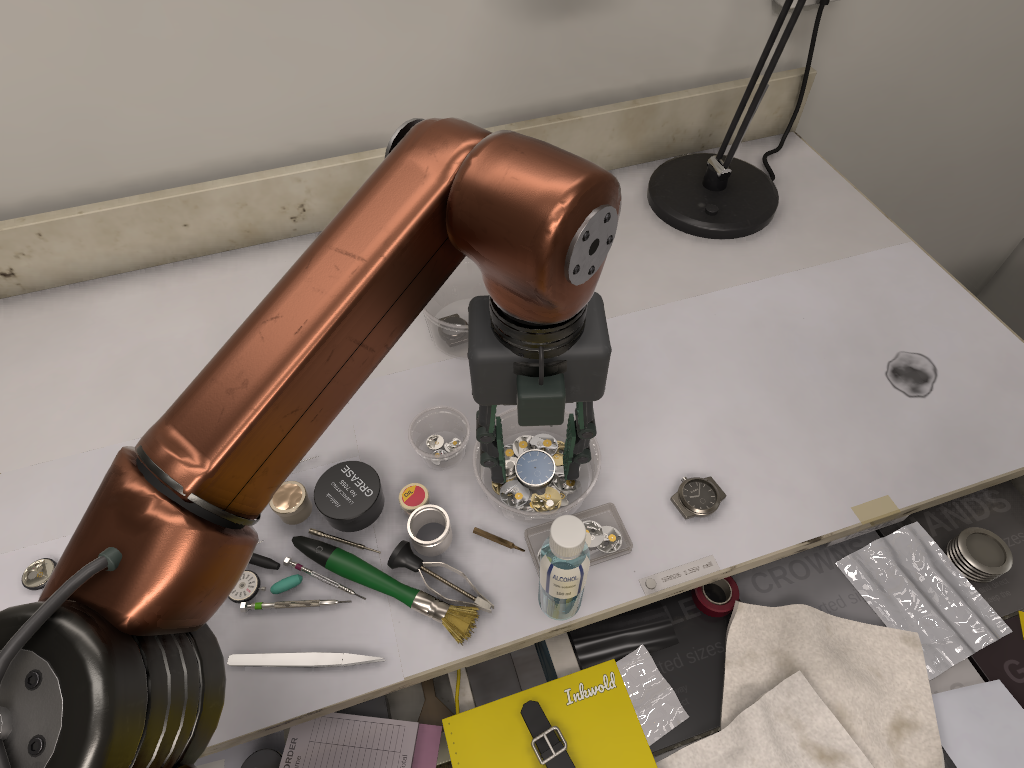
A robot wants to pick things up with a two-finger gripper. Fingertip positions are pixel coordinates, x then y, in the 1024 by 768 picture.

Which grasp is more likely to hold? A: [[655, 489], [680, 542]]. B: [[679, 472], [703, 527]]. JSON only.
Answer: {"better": "B", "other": "misses"}

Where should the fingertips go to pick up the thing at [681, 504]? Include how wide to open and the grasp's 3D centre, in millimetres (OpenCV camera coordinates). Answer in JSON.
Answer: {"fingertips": [[688, 468], [708, 529]], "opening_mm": 61, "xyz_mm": [170, 104, 575]}

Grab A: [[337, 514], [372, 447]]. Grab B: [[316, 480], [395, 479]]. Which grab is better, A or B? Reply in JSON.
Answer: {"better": "B", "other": "finger_hits_object"}

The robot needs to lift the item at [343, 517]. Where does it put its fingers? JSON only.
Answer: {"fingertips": [[315, 516], [387, 482]]}

